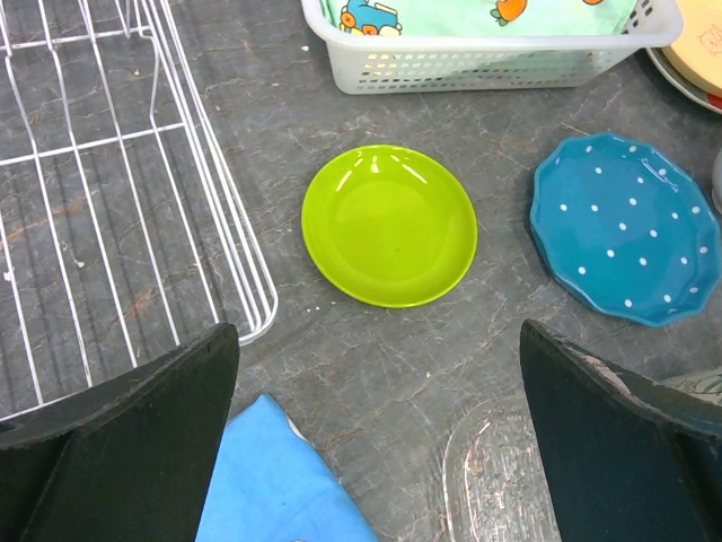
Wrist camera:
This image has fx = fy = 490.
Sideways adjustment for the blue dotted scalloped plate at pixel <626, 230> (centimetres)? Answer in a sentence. Centering the tool tip on the blue dotted scalloped plate at pixel <626, 230> calls for a sideways translation of 23.6 centimetres to the right.
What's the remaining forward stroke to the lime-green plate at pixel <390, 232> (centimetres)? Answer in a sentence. The along-axis distance from the fingertips to the lime-green plate at pixel <390, 232> works out to 21.5 centimetres.
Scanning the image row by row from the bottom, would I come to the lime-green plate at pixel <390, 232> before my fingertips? No.
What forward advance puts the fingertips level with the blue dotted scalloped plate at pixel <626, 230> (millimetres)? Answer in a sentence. The approach depth from the fingertips to the blue dotted scalloped plate at pixel <626, 230> is about 244 millimetres.
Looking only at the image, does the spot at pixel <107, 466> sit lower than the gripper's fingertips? Yes.
